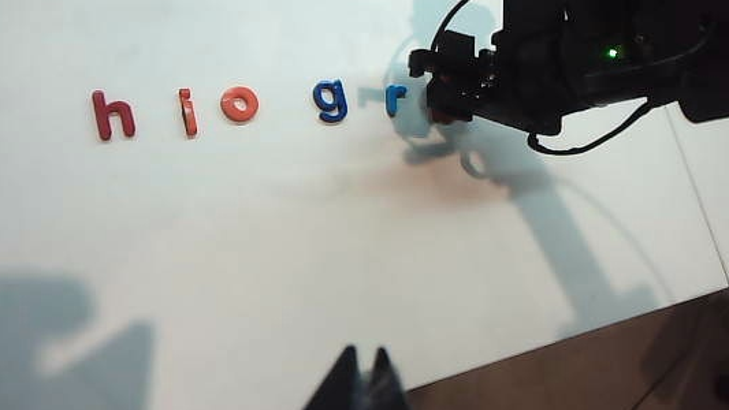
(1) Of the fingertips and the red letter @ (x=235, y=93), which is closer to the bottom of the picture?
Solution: the fingertips
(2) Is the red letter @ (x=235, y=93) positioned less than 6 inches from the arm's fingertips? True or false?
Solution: false
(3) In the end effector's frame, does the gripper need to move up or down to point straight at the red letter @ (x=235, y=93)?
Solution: down
